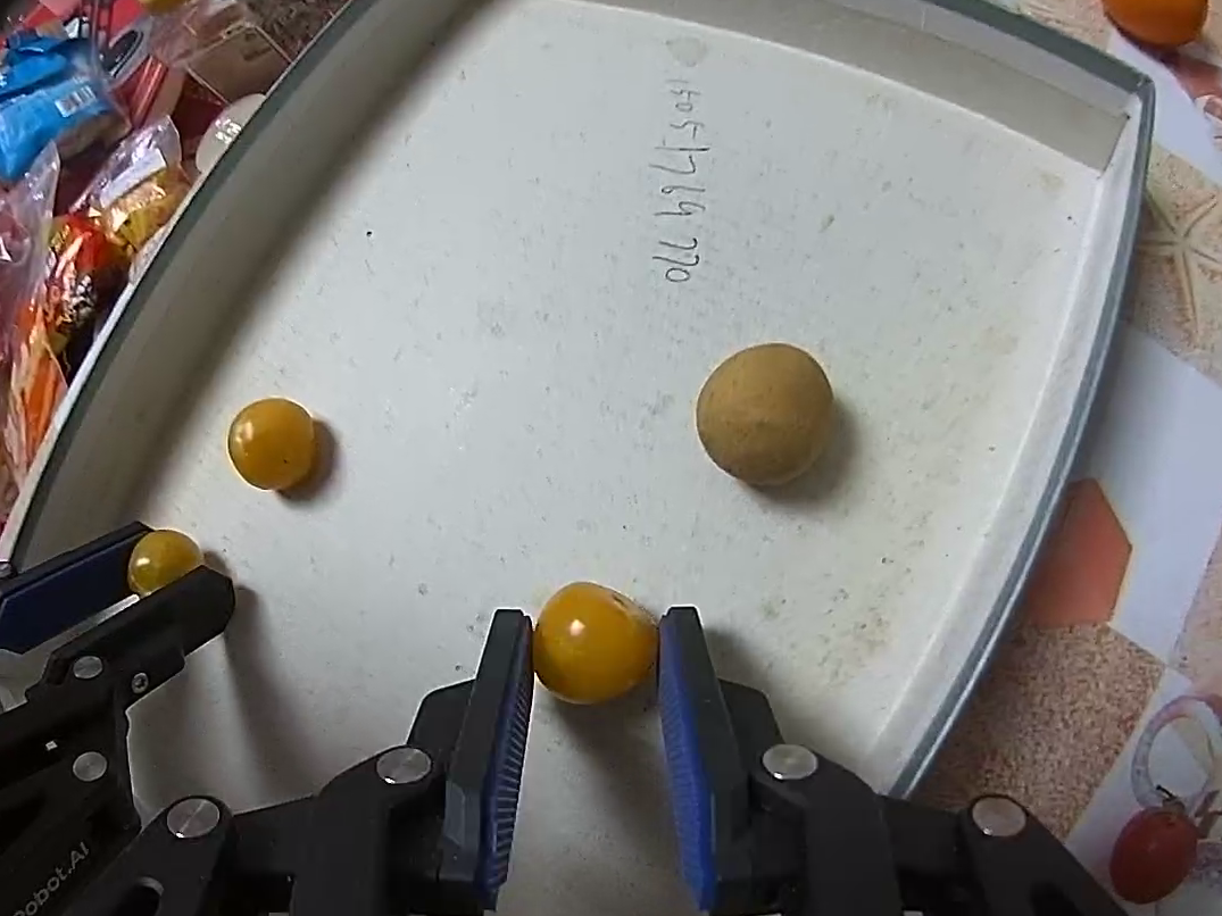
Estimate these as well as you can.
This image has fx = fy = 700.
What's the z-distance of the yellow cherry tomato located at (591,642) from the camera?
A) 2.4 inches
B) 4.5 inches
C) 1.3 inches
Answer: B
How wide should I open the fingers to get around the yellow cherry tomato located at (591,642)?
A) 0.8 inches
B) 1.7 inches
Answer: A
